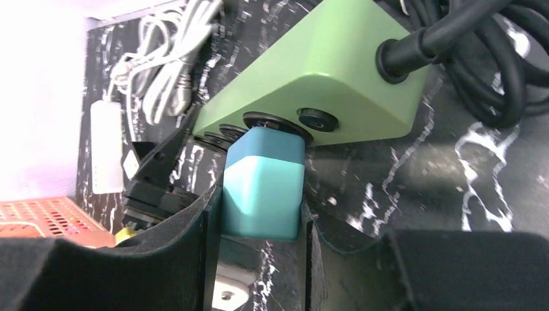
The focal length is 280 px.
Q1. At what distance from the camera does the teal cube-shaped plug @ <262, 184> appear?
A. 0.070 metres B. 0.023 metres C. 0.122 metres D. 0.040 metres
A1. C. 0.122 metres

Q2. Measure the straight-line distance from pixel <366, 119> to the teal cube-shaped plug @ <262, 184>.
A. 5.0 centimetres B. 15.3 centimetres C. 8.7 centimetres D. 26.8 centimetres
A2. A. 5.0 centimetres

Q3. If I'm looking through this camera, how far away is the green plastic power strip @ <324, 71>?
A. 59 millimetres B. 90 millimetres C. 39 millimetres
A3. B. 90 millimetres

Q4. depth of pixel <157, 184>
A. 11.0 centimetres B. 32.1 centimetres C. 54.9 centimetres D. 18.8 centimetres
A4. D. 18.8 centimetres

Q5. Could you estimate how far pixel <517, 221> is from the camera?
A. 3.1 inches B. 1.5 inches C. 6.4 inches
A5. C. 6.4 inches

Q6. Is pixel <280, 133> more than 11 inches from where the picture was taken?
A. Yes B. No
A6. B. No

